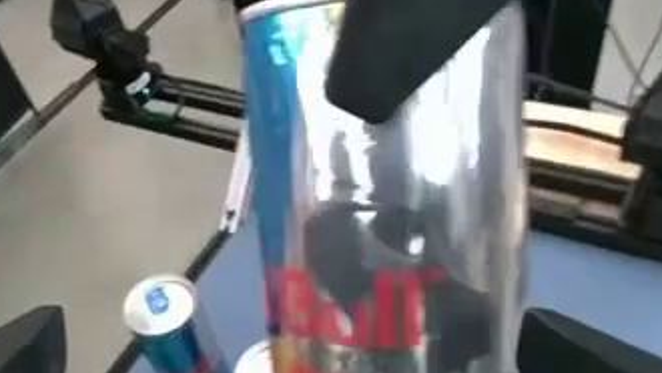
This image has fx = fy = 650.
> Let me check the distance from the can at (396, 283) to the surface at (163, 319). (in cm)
34.2
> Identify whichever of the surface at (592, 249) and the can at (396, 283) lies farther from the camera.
surface at (592, 249)
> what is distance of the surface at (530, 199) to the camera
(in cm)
63.4
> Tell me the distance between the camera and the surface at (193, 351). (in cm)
44.6
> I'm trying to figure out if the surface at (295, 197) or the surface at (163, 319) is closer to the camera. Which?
surface at (295, 197)
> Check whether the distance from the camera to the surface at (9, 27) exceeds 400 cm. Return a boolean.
False
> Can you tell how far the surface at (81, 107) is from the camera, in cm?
240.2
